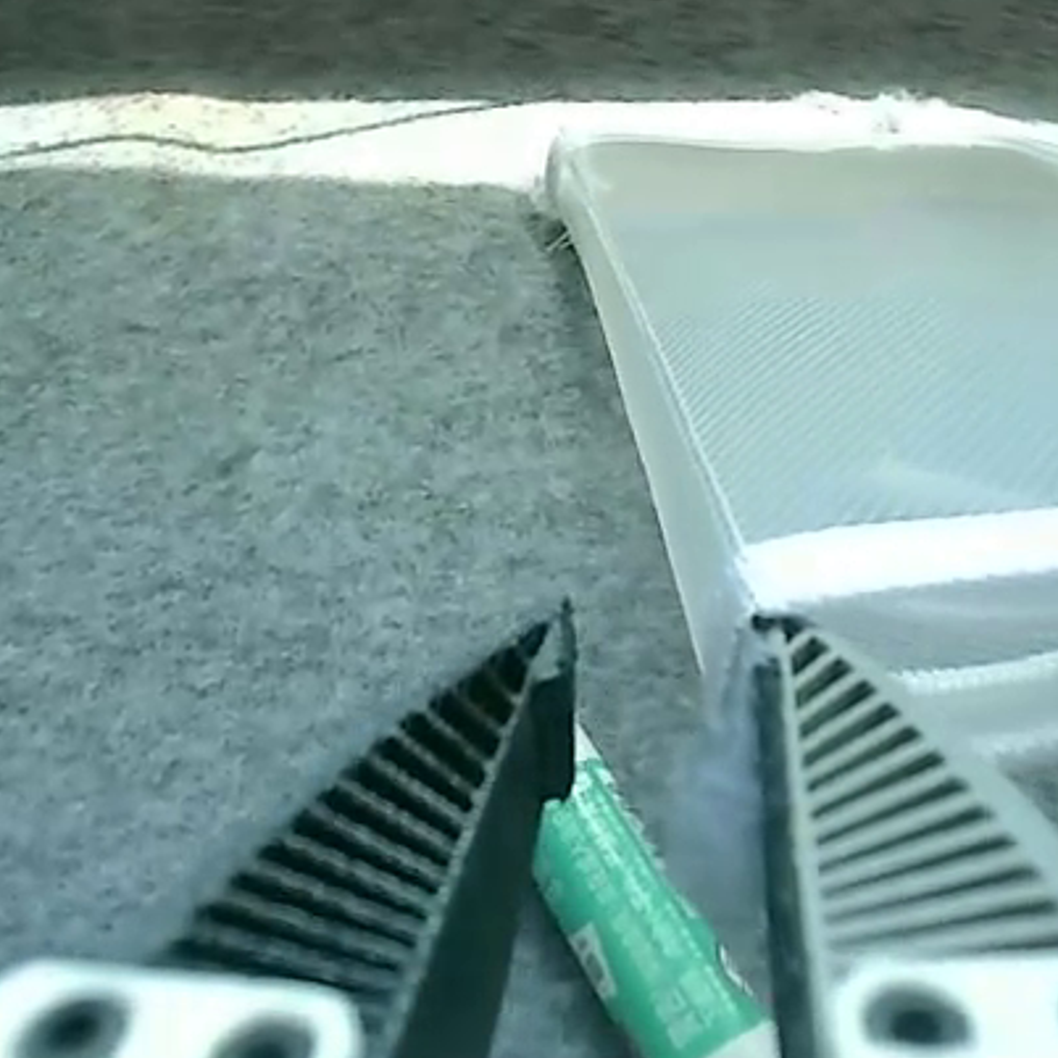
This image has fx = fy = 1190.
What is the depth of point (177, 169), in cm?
32.8
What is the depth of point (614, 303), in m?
0.279
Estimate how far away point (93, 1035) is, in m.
0.072
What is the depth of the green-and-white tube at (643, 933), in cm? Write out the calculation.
Physical span ≈ 1.8 cm
Endpoints: (586, 970), (690, 903)
Apparent span = √((690 - 586)² + (970 - 903)²) = 124 px
Depth = focal length × physical span / apparent span = 1190 × 1.8 / 124 = 17.3 cm
